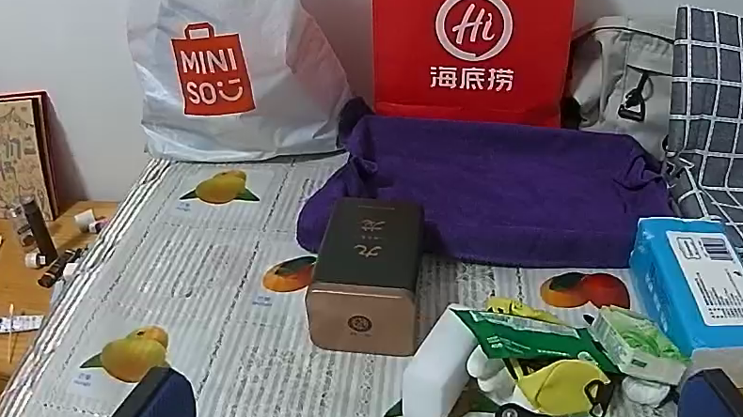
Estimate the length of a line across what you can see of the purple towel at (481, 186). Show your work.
Real span ≈ 34.7 cm
Opposite edges: (333, 175), (668, 200)
Span in the image = √((668 − 333)² + (200 − 175)²) = 336 px
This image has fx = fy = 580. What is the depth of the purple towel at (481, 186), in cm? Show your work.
Distance = focal length × real span / span in the image = 580 × 34.7 / 336 = 59.9 cm
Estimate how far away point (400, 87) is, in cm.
67.0
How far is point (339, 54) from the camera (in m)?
0.756
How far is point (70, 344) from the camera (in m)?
0.407
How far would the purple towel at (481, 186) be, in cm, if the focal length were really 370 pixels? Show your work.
Distance = focal length × real span / span in the image = 370 × 34.7 / 336 = 38.2 cm
